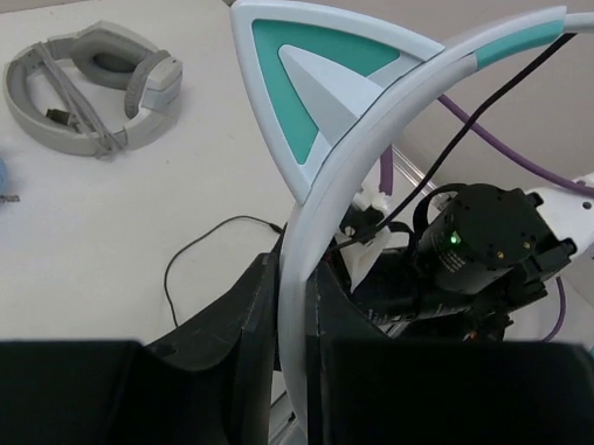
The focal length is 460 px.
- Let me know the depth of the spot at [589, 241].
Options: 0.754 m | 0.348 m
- 0.348 m
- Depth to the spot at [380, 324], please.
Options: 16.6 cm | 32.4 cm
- 32.4 cm
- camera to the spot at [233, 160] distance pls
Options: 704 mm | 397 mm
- 704 mm
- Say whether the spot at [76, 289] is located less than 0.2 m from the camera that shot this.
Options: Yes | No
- No
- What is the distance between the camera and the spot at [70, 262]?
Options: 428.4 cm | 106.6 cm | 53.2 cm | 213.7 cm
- 53.2 cm
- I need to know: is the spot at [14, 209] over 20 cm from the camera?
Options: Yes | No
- Yes
